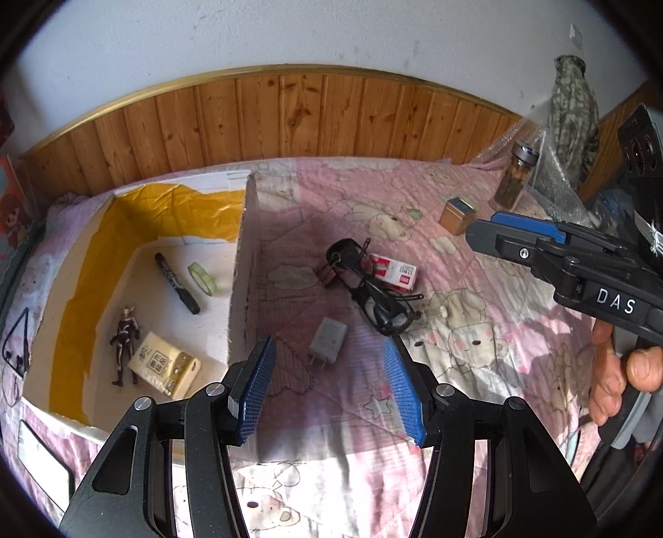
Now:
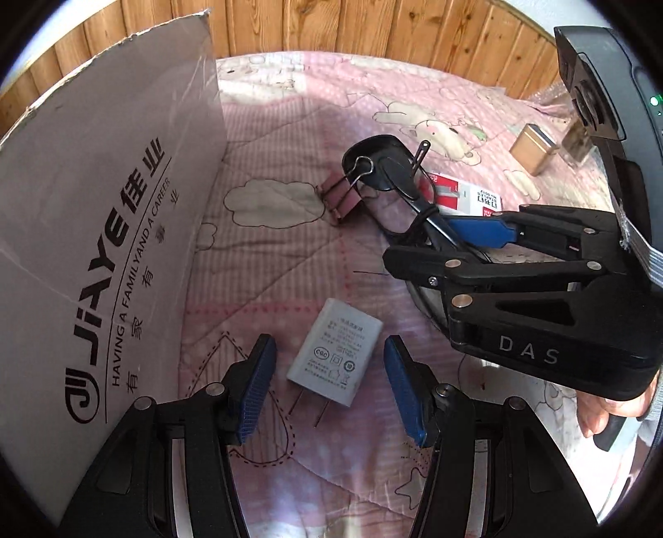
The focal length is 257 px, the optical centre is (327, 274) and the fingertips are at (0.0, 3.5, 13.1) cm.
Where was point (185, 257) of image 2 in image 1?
[256, 304]
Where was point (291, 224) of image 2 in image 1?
[303, 287]
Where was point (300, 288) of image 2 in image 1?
[310, 315]
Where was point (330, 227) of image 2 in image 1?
[322, 288]
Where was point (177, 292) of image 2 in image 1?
[253, 320]
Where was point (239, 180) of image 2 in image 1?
[272, 264]
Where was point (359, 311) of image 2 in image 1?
[337, 321]
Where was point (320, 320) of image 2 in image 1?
[321, 325]
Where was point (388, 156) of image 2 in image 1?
[348, 251]
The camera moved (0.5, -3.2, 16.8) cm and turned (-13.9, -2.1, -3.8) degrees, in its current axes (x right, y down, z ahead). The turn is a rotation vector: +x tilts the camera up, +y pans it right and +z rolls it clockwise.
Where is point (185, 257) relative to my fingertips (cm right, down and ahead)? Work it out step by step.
In image 1: (256, 304)
Lens distortion: too large to triangulate
Estimated depth ≈ 12.4 cm
Right of the camera ≈ -7.7 cm
Down from the camera ≈ -0.9 cm
Offset = (right, down, depth) − fingertips = (-7.7, -0.9, 12.4) − (0.0, 3.5, 13.1) = (-7.7, -4.4, -0.7) cm
Would the fingertips close on that exact spot? no
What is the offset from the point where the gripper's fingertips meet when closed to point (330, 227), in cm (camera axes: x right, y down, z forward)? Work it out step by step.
In image 1: (322, 288)
Lens distortion: small
Without the rotation = (322, 288) rotated by (13.9, 2.1, 3.8) degrees = (333, 225)
Disparity in x = 333 − 330 = 3 px, too small to triangulate
Estimated depth ≈ 15.5 cm
Right of the camera = (x − centre x) × depth / focal length = (330 − 327) × 15.5 / 257 = 0.2 cm
Down from the camera = (y − centre y) × depth / focal length = (227 − 274) × 15.5 / 257 = -2.8 cm
Offset = (right, down, depth) − fingertips = (0.2, -2.8, 15.5) − (0.0, 3.5, 13.1) = (0.2, -6.3, 2.4) cm
Would the fingertips close on that exact spot? no
